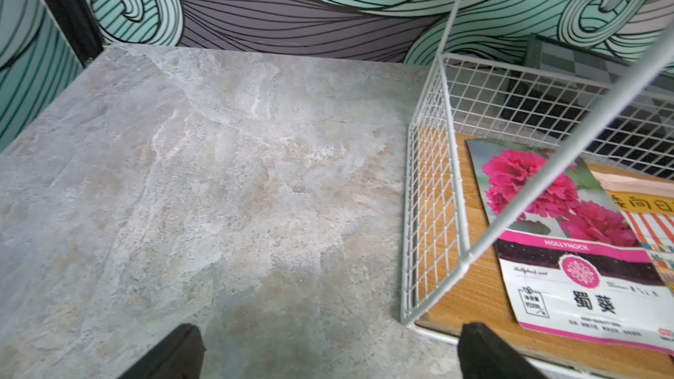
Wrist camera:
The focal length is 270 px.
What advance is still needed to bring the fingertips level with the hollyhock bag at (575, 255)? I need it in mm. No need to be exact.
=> about 96 mm
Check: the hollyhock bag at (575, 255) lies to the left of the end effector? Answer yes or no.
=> no
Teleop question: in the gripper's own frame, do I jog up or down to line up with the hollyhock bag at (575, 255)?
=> down
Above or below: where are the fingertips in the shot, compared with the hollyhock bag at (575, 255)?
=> below
